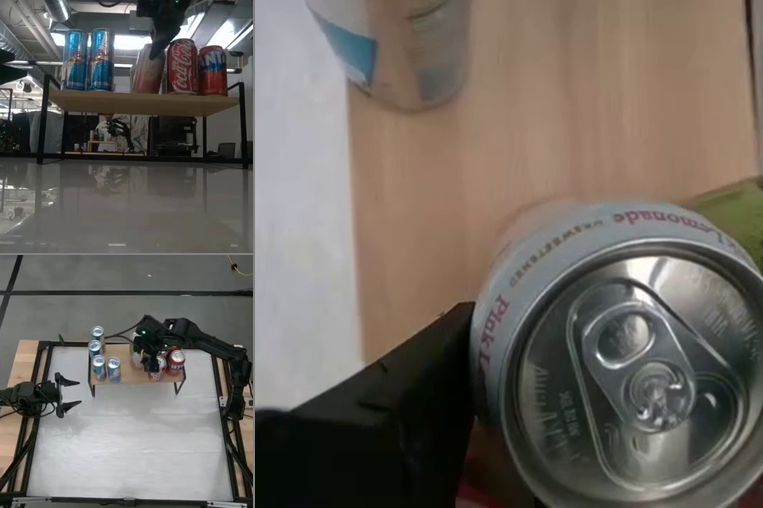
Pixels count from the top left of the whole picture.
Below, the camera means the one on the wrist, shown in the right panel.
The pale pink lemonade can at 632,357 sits 7.9cm from the camera.
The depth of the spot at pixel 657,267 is 8.0cm.
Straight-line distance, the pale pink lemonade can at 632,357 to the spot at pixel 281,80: 36.3cm.
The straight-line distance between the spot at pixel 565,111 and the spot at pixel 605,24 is 4.9cm.
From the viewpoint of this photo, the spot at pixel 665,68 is 22.0cm away.
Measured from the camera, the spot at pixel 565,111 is 21.4cm away.
